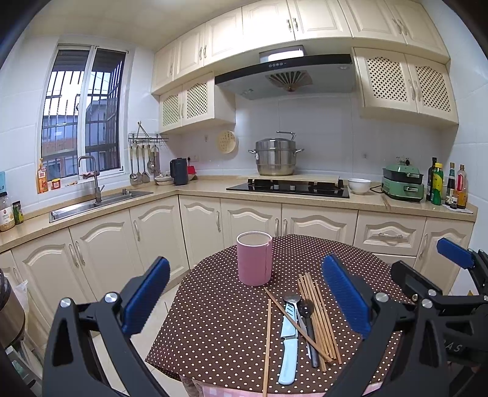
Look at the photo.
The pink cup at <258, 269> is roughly 7.8 centimeters across.
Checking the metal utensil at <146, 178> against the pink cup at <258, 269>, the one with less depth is the pink cup.
